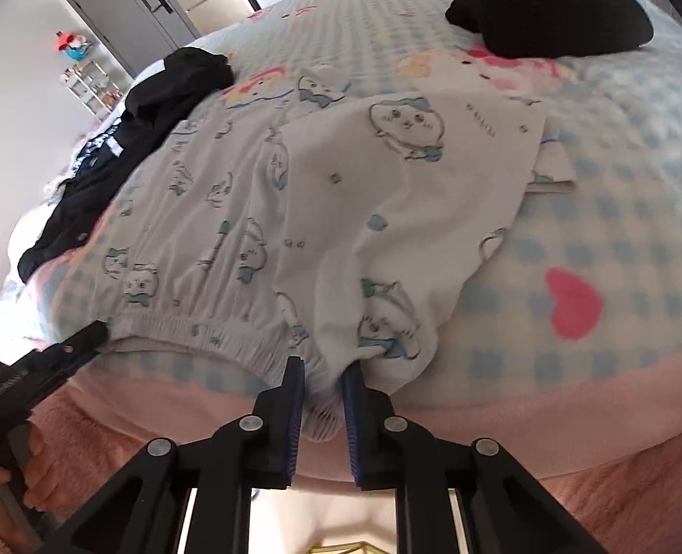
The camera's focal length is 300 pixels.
Point 503,142 and point 348,120: distance? Give it in metres.
It's about 0.092 m.
Now determine: point 503,142 or point 181,243, which is farther from the camera?
Point 181,243, it's more distant.
Camera-to-point 454,432 range? Give it in metres.
About 0.111 m.
In this image, which is closer: point 568,205 or point 89,262?
Point 568,205 is closest.
Is point 348,120 at less than 0.068 m from the camera? Reply YES or NO.
NO
Can you tell how far point 200,69 is from the camera? Give it in metres.
Roughly 0.415 m.
Point 200,69 to point 89,262, how far? Give it in metres.
0.410 m
